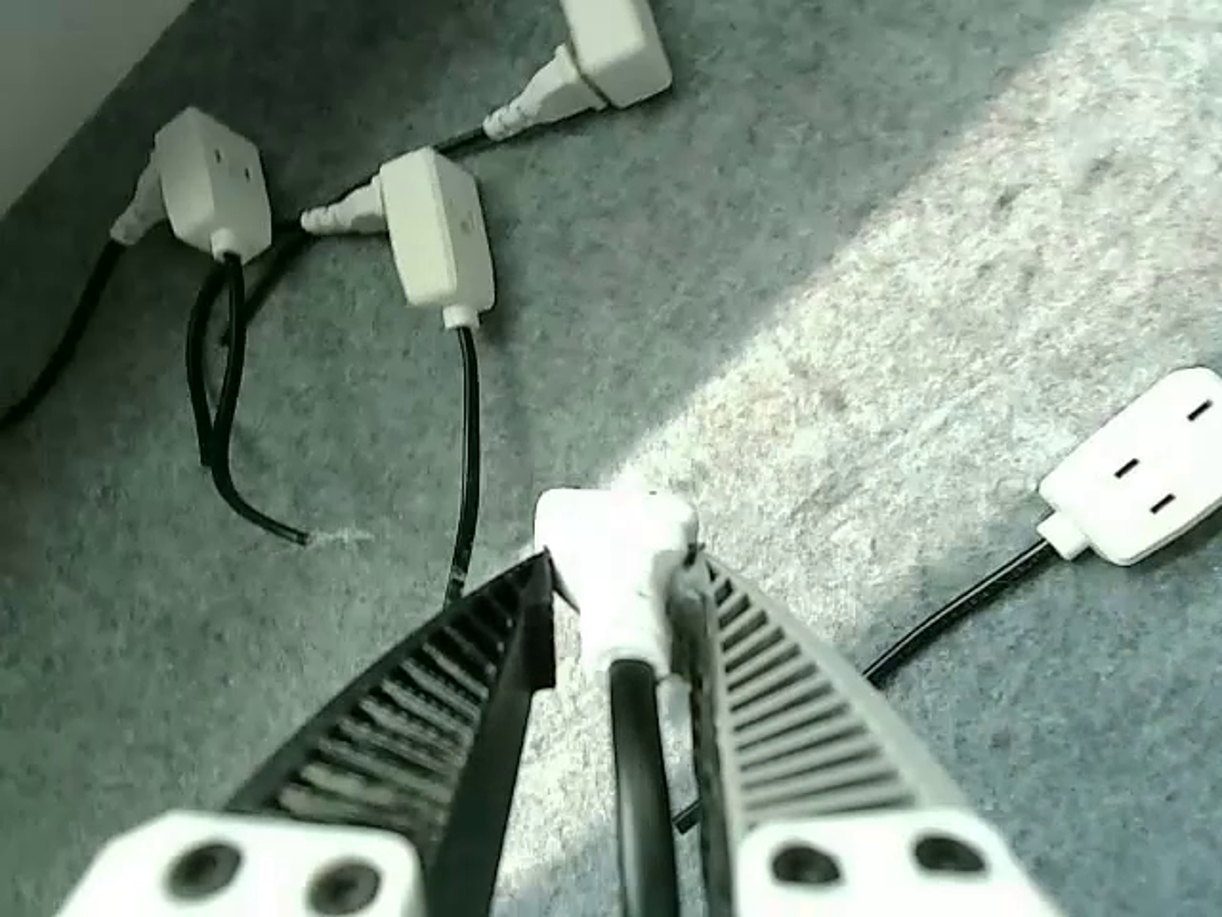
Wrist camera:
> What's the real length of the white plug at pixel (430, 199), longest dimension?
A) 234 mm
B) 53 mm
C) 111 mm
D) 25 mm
B
